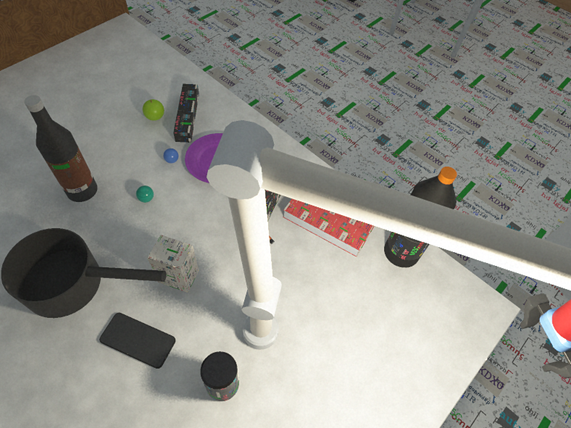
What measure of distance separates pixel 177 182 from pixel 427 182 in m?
0.63

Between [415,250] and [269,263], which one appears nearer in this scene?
[269,263]

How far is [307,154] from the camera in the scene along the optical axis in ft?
4.04

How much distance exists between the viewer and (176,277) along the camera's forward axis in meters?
0.93

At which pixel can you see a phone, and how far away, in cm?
(138,340), 92.0 cm

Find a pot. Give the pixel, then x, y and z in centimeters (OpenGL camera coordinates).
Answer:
[58,271], at (-51.3, -12.9, -99.7)

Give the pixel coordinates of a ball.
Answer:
(144,194)

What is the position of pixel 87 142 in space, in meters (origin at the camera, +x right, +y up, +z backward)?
(-0.542, 0.196, -1.209)

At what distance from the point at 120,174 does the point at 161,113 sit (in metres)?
0.21

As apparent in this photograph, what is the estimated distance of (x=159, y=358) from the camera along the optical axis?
0.90 metres

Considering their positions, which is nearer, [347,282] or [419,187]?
[419,187]

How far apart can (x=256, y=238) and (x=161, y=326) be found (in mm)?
483

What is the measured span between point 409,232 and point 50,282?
839 mm

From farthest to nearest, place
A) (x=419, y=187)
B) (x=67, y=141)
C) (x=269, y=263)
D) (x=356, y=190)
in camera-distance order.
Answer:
1. (x=67, y=141)
2. (x=419, y=187)
3. (x=269, y=263)
4. (x=356, y=190)

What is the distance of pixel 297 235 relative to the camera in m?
1.09

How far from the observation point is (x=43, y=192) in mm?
1112

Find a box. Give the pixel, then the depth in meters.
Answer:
[186,113], 1.238 meters

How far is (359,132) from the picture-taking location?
216.6 centimetres

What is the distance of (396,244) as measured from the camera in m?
1.01

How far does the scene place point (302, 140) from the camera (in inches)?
83.30

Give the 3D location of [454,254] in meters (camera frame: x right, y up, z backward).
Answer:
(0.698, -0.167, -1.827)
